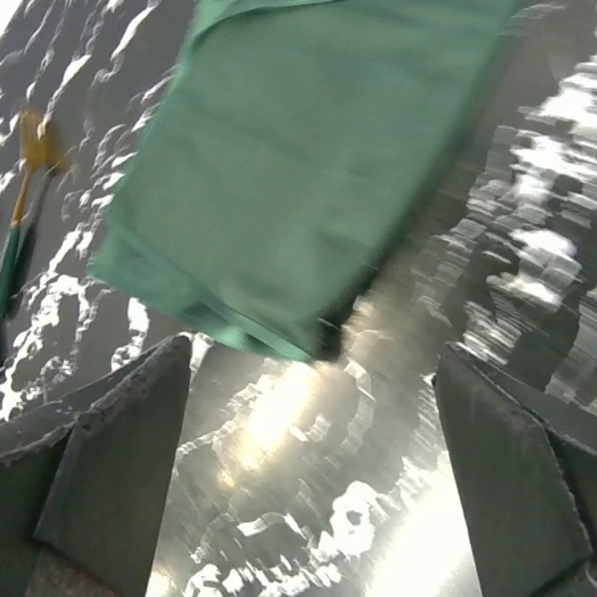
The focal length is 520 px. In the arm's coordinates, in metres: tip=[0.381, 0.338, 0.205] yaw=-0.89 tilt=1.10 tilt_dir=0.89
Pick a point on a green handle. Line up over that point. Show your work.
Green handle: at (7, 272)
Where the gripper would land: (421, 368)
Gap right in the picture ≈ -0.354 m
Gap up in the picture ≈ 0.087 m
Picture right, in the arm's axes = (cos(yaw), sin(yaw)) = (cos(-0.89), sin(-0.89)) = (0.629, -0.777)
Picture up, in the arm's axes = (-sin(yaw), cos(yaw)) = (0.777, 0.629)
Move = gap right × picture right + gap up × picture up = -0.354 × (0.629, -0.777) + 0.087 × (0.777, 0.629) = (-0.155, 0.330) m
Target = tip + move = (0.381, 0.338) + (-0.155, 0.330) = (0.226, 0.668) m
Length of the move = √((-0.155)² + 0.330²) = 0.365 m
Lined up before moving (within 0.02 m)? 0.365 ≥ 0.02, so no
